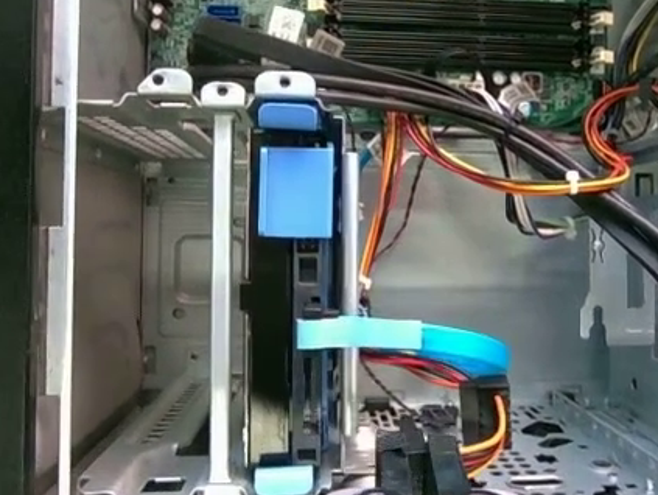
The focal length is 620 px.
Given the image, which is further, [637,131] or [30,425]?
[637,131]

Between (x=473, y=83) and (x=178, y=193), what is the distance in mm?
163

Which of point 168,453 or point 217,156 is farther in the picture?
point 168,453

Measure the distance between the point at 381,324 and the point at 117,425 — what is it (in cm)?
15.2

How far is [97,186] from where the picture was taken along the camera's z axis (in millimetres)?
260

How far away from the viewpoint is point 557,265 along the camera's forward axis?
13.32 inches

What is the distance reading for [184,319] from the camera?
331 millimetres

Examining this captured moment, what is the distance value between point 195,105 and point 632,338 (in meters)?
0.223

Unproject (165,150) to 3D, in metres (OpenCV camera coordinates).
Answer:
(-0.075, -0.045, 0.289)

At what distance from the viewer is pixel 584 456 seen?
0.823 ft

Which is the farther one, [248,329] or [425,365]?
[425,365]

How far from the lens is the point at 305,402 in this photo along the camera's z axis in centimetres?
18.6

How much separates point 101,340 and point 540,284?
0.739 ft

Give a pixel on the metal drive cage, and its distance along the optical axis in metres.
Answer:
[179,302], 0.331 metres

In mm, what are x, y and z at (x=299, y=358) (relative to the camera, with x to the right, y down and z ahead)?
(-8, 33, 184)

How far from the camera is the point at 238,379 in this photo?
18.6 cm

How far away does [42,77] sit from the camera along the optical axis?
0.538ft

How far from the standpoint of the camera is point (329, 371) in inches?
7.39
